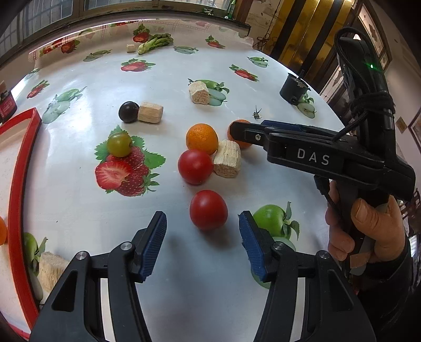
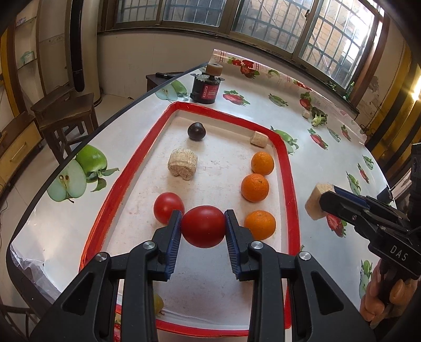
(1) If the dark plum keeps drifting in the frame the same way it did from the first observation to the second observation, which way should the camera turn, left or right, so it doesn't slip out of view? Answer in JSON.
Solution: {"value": "right"}
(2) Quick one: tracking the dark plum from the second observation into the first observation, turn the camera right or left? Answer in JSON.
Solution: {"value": "left"}
